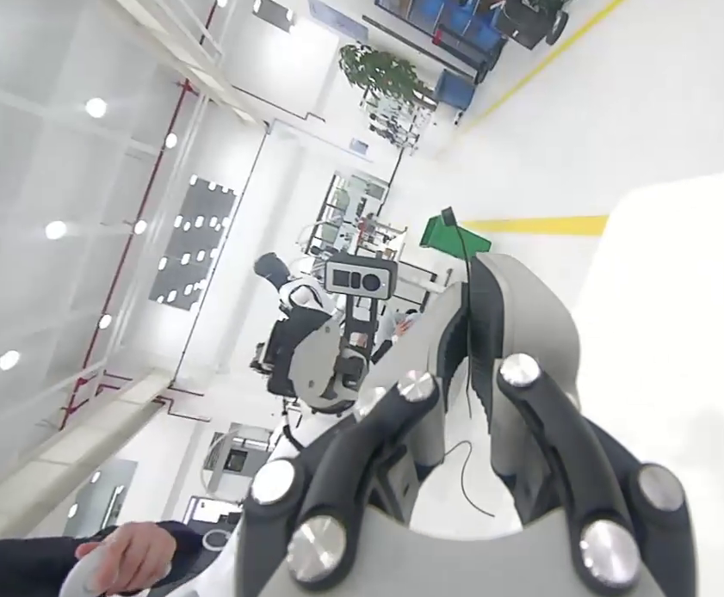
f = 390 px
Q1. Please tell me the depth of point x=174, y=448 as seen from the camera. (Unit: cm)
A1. 791.4cm

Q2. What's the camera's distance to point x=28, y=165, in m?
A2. 5.839m

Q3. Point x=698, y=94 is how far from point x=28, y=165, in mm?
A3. 6979mm

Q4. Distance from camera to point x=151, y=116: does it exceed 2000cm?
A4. nope

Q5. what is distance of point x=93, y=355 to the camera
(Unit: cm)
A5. 781.3cm

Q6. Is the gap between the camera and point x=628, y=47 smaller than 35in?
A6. nope

